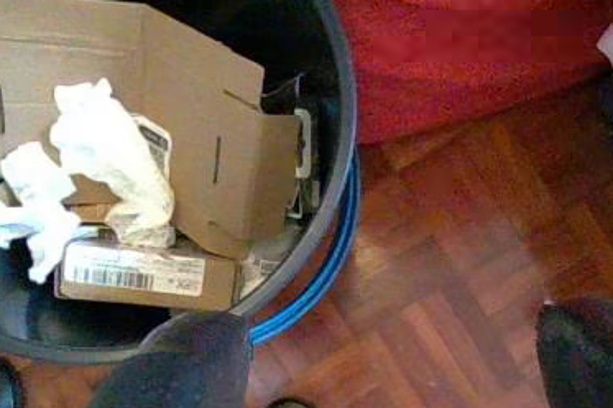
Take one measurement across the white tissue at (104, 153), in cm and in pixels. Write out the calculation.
Physical size ≈ 13.2 cm
Endpoints: (63, 85), (161, 247)
Apparent size = √((161 − 63)² + (247 − 85)²) = 189 px
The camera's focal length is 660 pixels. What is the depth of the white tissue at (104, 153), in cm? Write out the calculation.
Distance = focal length × physical size / apparent size = 660 × 13.2 / 189 = 46.1 cm
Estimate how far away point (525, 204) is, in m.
0.66
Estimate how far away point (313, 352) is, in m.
0.66
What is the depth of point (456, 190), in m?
0.66
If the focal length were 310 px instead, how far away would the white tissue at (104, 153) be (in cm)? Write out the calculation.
Distance = focal length × physical size / apparent size = 310 × 13.2 / 189 = 21.7 cm
